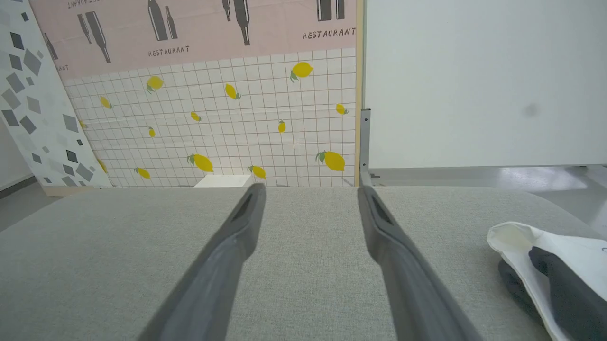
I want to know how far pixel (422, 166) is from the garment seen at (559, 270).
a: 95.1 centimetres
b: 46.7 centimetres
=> a
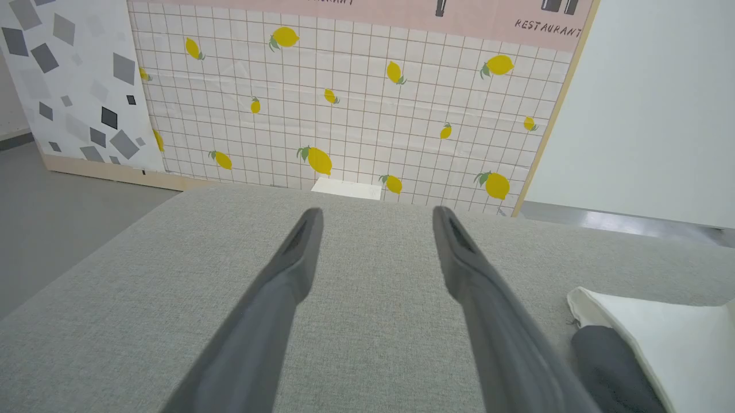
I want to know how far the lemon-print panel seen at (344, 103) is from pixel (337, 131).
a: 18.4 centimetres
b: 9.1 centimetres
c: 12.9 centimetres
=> b
